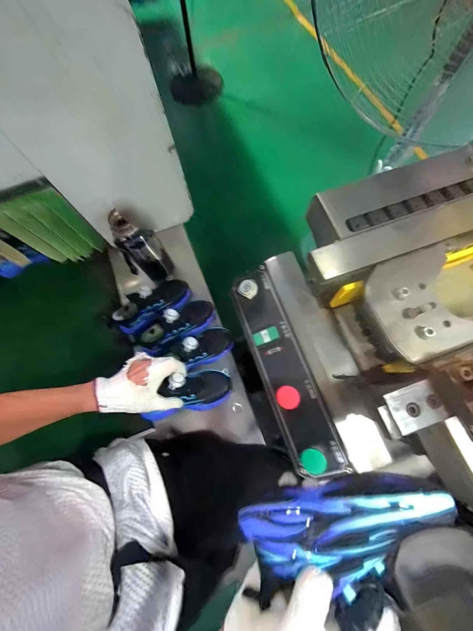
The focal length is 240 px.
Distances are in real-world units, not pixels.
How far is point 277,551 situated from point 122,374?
13.57 inches

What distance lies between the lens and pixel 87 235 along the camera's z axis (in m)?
0.68

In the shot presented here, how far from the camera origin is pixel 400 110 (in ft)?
2.44

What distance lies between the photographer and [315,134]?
164.1 centimetres

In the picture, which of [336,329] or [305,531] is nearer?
[305,531]

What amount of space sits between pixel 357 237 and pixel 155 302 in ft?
1.50

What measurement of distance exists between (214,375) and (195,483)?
0.703ft

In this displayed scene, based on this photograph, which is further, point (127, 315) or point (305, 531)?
point (127, 315)

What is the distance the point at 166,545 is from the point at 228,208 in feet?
5.72

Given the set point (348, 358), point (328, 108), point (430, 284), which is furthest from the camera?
point (328, 108)

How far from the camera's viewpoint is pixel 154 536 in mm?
414

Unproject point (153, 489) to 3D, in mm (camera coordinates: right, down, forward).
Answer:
(-150, 317, 445)

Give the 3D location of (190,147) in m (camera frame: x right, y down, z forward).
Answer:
(-0.263, -0.950, 1.386)

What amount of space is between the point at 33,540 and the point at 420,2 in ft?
3.84

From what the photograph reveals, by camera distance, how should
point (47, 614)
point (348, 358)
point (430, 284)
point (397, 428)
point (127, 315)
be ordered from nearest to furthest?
point (47, 614) → point (397, 428) → point (430, 284) → point (348, 358) → point (127, 315)

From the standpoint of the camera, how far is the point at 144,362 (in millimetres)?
470

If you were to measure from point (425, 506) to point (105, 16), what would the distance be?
2.625 ft

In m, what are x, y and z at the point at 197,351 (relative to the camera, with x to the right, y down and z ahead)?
(-0.087, 0.080, 0.546)

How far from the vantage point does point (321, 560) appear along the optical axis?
221 millimetres

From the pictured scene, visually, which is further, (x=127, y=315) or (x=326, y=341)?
(x=127, y=315)

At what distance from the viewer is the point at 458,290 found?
1.540 ft

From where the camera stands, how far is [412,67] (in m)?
0.66

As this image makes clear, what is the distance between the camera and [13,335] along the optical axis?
0.88 meters
